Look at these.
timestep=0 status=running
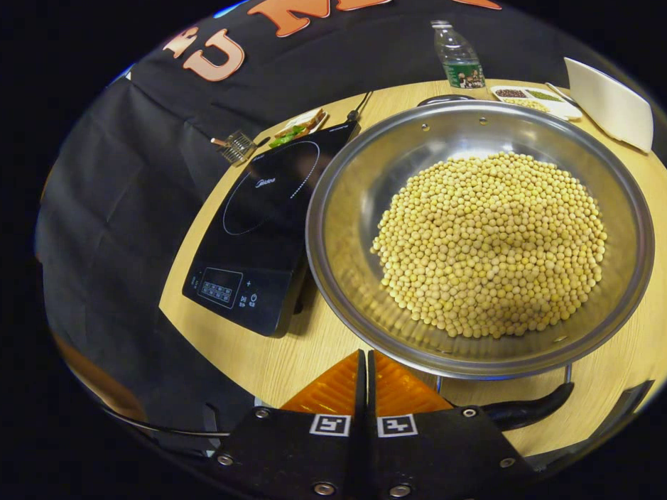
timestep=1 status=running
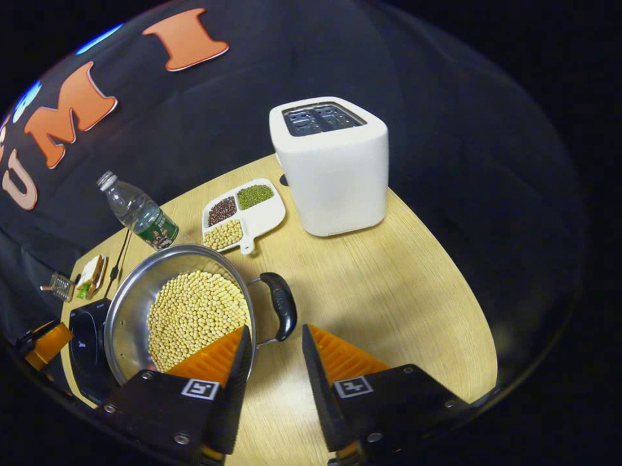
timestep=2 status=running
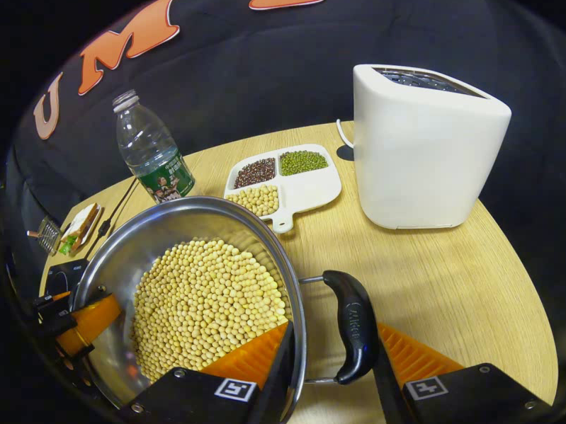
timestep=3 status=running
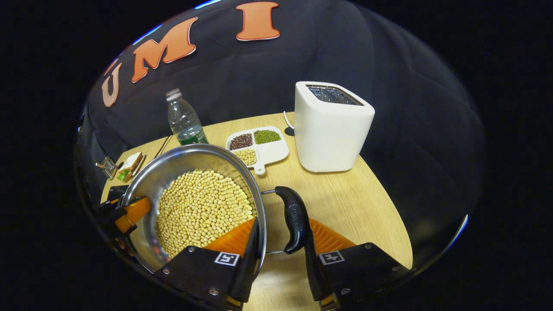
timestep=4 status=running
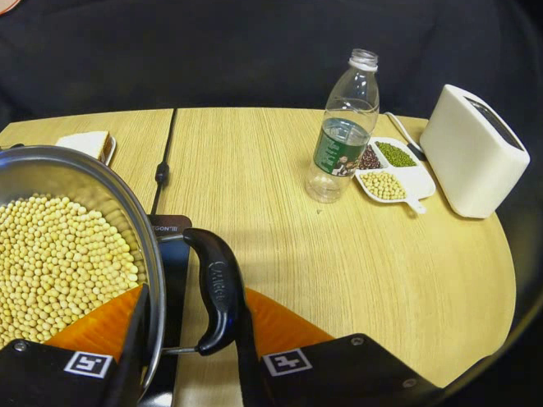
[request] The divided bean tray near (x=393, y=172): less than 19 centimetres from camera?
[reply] No
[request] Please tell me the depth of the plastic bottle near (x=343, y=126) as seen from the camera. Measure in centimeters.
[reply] 29.1 centimetres
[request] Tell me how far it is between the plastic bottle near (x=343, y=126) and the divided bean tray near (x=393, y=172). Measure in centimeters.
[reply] 22.2 centimetres
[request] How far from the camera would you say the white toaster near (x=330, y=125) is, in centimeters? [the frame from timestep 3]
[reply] 18.5 centimetres
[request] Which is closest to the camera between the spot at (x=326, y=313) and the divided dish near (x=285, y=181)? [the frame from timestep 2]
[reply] The spot at (x=326, y=313)
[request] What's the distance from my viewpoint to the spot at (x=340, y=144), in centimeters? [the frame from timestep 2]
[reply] 38.2 centimetres
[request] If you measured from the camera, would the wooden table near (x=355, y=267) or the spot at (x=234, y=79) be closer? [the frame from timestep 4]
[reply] The wooden table near (x=355, y=267)
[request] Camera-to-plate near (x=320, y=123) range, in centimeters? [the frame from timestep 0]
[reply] 46.0 centimetres
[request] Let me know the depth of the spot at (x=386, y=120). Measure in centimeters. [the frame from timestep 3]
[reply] 51.1 centimetres
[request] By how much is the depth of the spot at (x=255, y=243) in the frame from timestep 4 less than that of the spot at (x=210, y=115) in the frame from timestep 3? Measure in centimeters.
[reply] 23.6 centimetres
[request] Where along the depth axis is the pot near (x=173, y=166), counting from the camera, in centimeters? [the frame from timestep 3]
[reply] 20.6 centimetres
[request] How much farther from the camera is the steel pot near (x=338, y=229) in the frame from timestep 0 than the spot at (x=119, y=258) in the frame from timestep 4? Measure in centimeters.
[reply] 3.7 centimetres
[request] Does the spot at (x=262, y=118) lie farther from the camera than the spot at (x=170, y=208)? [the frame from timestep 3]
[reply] Yes
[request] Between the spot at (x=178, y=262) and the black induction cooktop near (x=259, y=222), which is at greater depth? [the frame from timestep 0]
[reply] The spot at (x=178, y=262)
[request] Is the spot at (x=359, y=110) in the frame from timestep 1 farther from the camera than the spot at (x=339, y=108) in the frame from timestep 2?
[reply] No
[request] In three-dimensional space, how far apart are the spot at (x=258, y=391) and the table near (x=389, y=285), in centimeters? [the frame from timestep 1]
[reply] 19.9 centimetres
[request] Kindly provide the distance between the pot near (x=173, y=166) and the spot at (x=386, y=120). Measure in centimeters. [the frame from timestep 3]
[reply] 85.2 centimetres
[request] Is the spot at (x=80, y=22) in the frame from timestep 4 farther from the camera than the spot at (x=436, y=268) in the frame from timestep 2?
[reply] Yes
